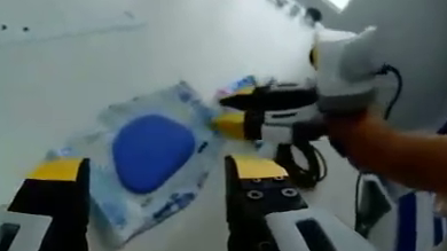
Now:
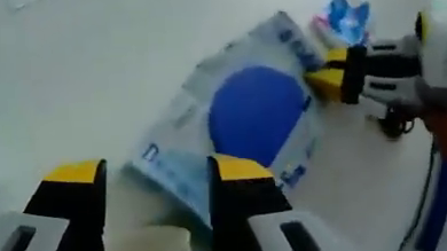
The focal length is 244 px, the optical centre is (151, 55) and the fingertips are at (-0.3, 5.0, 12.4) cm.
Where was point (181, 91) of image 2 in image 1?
[95, 120]
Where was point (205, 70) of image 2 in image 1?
[115, 111]
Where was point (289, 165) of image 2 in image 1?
[179, 190]
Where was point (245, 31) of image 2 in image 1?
[151, 91]
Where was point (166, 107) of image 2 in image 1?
[81, 129]
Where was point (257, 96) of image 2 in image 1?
[155, 136]
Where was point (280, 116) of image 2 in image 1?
[172, 152]
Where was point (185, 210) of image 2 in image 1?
[101, 220]
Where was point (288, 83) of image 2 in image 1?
[182, 131]
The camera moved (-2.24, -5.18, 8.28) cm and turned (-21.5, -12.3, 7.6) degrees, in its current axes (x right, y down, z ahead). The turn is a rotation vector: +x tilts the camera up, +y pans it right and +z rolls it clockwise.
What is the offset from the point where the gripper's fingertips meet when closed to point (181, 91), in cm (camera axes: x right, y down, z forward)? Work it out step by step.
Same point in image 1: (95, 120)
Lens distortion: too large to triangulate
Depth by eye ≈ 18.3 cm
Right of the camera = (x - centre x) × depth / focal length = (181 - 151) × 18.3 / 244 = 2.2 cm
Down from the camera = (y - centre y) × depth / focal length = (91 - 55) × 18.3 / 244 = 2.7 cm
From the fingertips = (right, down, depth) - fingertips = (2.2, 2.7, 18.3) - (-0.3, 5.0, 12.4) = (2.5, -2.3, 5.9) cm
Is that point where the fingertips would close? no
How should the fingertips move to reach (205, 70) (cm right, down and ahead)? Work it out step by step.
Same point in image 1: (115, 111)
Lens distortion: small
With the camera's turn undone = (115, 111) rotated by (21.5, 12.3, -7.6) degrees = (170, 19)
Parallax in y = 19 - 70 = -51 px
Pixels from centre = 19 - 55 = -36 px
Depth = (focal length × move down - pixels from centre × move ahead) / parallax = (244 × (-5.18) - (-36) × 8.28) / (-51) = (-1263.92 - (-298.08)) / (-51) = -965.84 / (-51) = 18.9 cm
Right of the camera = (x - centre x) × depth / focal length = (205 - 151) × 18.9 / 244 = 4.2 cm
Down from the camera = (y - centre y) × depth / focal length = (70 - 55) × 18.9 / 244 = 1.2 cm
From the fingertips = (right, down, depth) - fingertips = (4.2, 1.2, 18.9) - (-0.3, 5.0, 12.4) = (4.5, -3.8, 6.5) cm
Is that point where the fingertips would close? no
